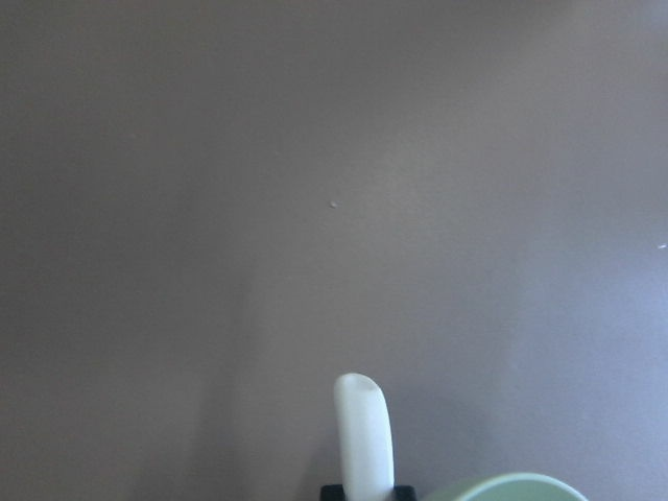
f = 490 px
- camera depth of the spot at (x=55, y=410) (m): 0.194
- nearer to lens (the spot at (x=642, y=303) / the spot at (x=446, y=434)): spot at (x=446, y=434)
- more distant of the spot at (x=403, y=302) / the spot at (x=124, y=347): spot at (x=403, y=302)
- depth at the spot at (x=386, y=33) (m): 0.313
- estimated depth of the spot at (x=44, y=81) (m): 0.218
